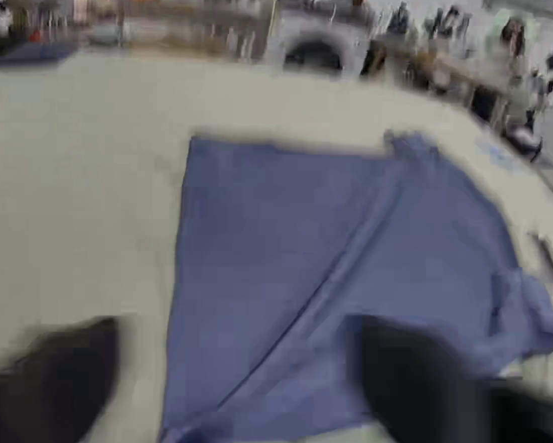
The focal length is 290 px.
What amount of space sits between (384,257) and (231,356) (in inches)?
8.64

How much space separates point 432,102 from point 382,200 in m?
0.741

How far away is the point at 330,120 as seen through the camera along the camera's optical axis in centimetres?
55.2

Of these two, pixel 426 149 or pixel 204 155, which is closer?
pixel 204 155

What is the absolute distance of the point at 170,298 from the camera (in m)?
0.241

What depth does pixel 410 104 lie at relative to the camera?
789mm

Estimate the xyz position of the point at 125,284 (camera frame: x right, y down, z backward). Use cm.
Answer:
(-13.6, 6.1, -23.5)

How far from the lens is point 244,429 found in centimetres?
18.7

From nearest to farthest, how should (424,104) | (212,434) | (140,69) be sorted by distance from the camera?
(212,434) → (140,69) → (424,104)

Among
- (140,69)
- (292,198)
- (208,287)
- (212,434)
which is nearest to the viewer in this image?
(212,434)

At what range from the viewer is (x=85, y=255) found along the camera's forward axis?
23.7 cm

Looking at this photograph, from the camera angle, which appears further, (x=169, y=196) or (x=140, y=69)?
(x=140, y=69)

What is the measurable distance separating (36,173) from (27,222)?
0.082m

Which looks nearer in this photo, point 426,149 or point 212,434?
point 212,434

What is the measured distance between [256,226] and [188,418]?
20.8 cm

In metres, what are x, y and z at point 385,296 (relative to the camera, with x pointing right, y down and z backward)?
(0.124, 0.086, -0.307)

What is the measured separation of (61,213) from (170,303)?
16.3cm

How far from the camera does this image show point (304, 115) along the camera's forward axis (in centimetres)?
54.1

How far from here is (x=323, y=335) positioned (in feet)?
0.847

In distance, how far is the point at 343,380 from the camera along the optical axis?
0.768ft

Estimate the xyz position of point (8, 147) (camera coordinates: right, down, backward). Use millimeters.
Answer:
(-385, -97, -279)

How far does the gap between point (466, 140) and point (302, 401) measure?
0.832 metres

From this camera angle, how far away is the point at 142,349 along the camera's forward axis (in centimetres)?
20.6
